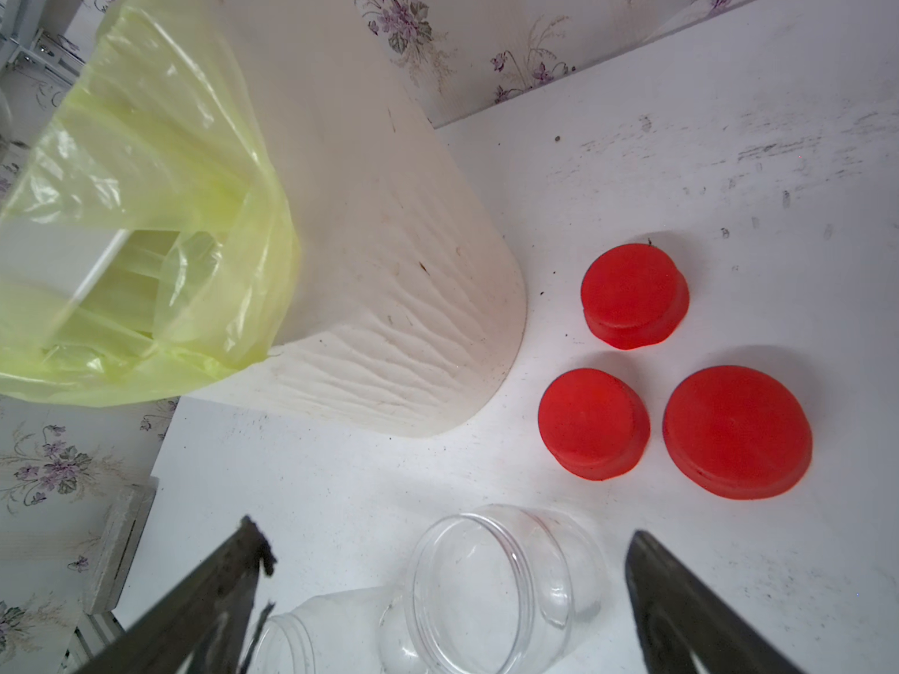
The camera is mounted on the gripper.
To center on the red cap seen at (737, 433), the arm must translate right.
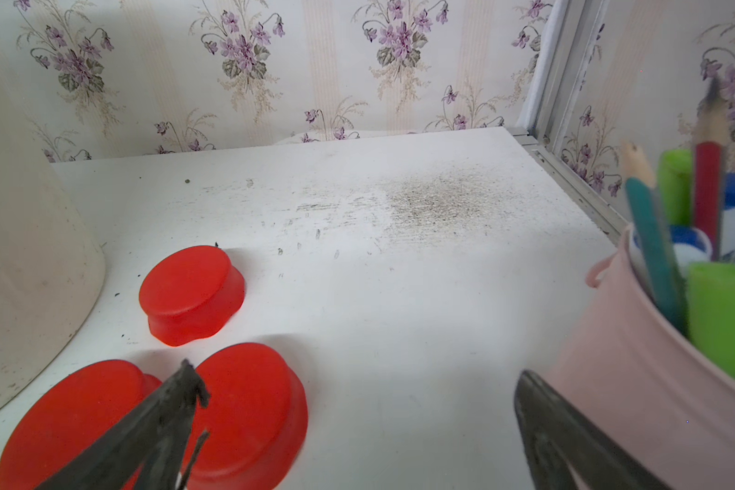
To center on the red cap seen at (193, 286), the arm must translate left.
